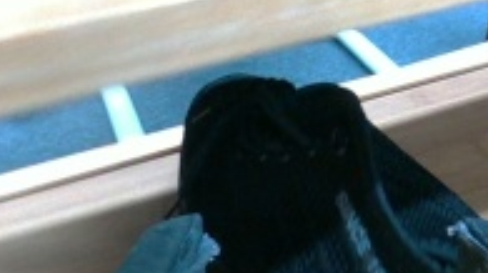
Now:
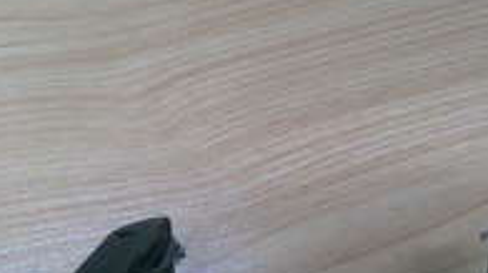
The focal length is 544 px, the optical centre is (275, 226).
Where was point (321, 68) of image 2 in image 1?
out of view
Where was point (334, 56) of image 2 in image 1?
out of view
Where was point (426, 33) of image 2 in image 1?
out of view
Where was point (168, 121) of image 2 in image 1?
out of view
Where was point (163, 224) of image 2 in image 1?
on the gripper
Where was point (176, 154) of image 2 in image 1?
out of view
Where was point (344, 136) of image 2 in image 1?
out of view
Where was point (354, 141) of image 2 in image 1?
out of view
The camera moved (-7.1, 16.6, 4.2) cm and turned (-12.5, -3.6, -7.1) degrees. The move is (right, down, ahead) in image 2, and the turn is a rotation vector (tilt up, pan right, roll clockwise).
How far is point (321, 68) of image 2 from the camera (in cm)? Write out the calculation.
In image 1: out of view, so can't triangulate
Depth: about 14.3 cm
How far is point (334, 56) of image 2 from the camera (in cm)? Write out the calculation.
In image 1: out of view, so can't triangulate
Depth: about 14.6 cm
